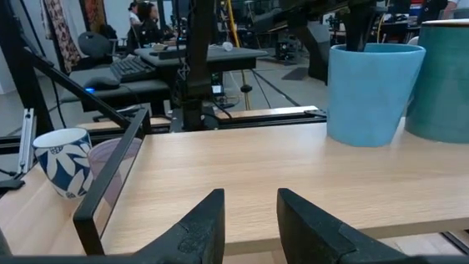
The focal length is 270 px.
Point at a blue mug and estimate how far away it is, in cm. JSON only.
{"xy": [62, 146], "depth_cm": 42.8}
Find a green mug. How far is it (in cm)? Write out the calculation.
Location: (451, 112)
Edge pixels: (451, 20), (451, 142)
Apparent size = 142 − 20 = 122 px
Actual size ≈ 12.6 cm
Depth = focal length × actual size / apparent size = 270 × 12.6 / 122 = 27.9 cm
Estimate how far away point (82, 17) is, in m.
3.604
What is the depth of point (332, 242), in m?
0.063
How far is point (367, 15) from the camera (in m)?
0.283
